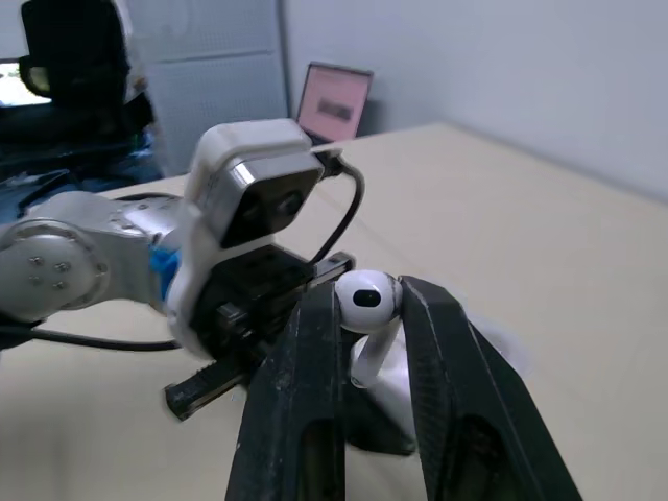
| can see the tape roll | false |
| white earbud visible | true |
